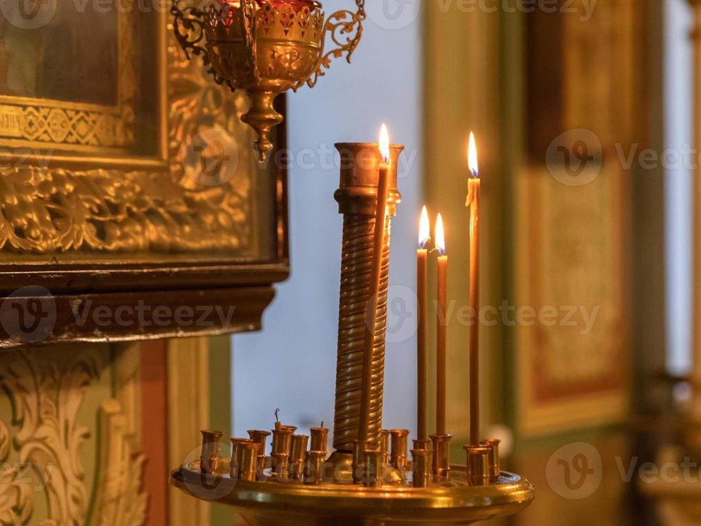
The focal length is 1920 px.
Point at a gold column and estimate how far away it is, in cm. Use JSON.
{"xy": [358, 291], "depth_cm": 115.2}
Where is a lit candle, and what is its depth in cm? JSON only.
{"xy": [374, 281], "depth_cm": 114.7}
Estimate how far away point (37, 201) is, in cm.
127.0
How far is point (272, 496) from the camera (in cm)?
108.5
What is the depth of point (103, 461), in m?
1.458
